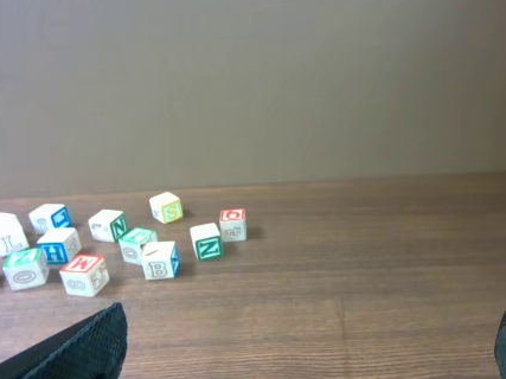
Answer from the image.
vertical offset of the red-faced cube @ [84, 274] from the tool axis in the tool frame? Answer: Down: 16.5 cm
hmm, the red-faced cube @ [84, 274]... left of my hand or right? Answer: left
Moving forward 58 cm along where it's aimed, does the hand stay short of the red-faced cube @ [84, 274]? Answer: Nope
